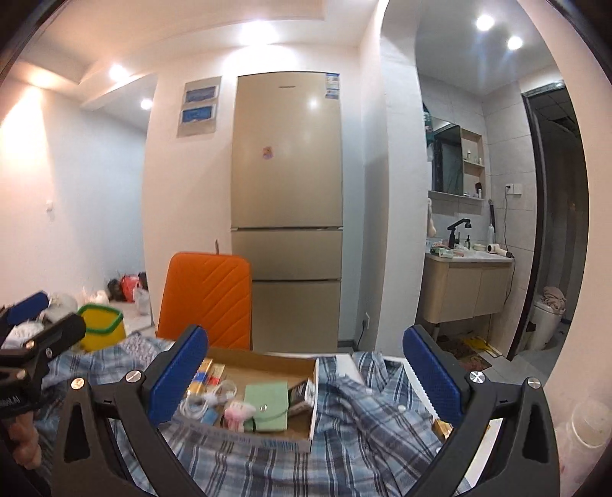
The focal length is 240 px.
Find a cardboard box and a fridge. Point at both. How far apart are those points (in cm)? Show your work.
Cardboard box: at (245, 368), depth: about 41.0 cm
Fridge: at (285, 143), depth: about 97.9 cm
Gap across the image: about 73.3 cm
Depth gap = 97.9 - 41.0 = 56.9 cm
Distance = sqrt(gap across the image^2 + depth gap^2) = sqrt(73.3^2 + 56.9^2) = 92.8 cm
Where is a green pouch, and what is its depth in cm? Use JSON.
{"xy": [268, 397], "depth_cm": 30.5}
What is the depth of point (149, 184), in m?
1.452
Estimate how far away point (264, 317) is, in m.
1.126
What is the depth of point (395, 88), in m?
0.993
